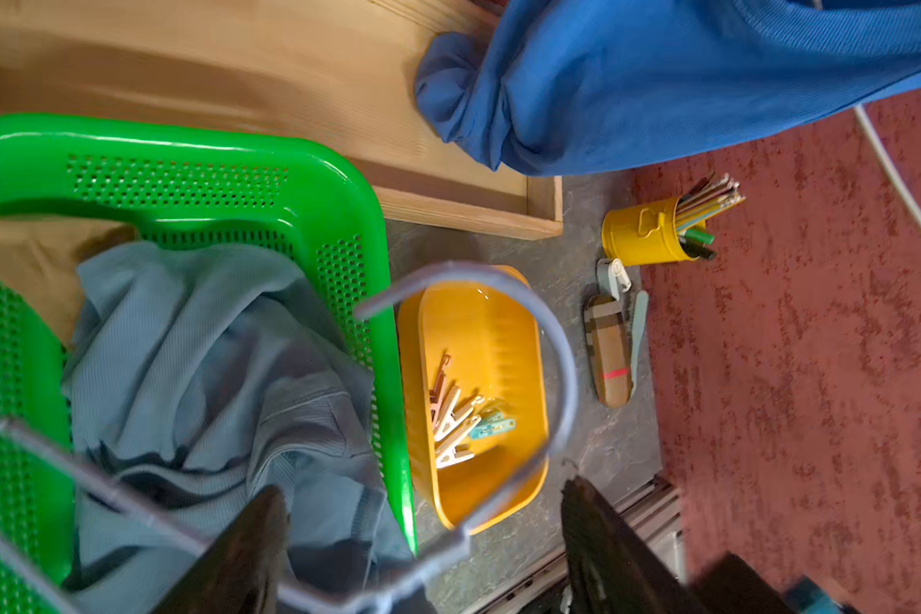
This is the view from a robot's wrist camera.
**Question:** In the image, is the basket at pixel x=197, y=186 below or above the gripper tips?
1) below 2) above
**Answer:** 2)

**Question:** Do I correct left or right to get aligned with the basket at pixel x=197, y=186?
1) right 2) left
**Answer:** 2)

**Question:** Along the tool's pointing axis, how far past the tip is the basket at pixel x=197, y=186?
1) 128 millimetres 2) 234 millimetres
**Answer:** 2)

